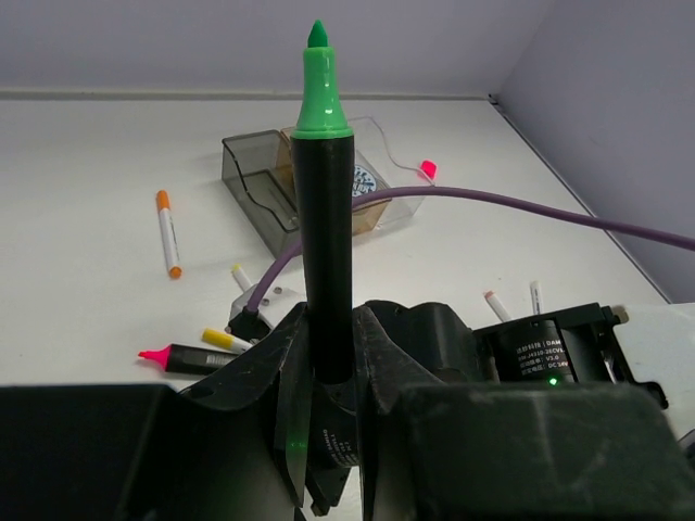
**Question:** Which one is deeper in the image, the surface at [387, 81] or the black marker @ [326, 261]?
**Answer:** The surface at [387, 81]

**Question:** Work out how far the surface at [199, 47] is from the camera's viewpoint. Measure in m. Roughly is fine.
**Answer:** About 0.63 m

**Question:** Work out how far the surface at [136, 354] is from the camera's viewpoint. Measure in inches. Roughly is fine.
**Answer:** About 16 in

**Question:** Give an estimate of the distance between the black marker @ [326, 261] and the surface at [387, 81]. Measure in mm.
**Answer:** About 808 mm

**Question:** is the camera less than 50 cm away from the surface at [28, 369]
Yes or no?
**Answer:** Yes

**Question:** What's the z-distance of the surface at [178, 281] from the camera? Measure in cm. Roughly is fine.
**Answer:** About 46 cm

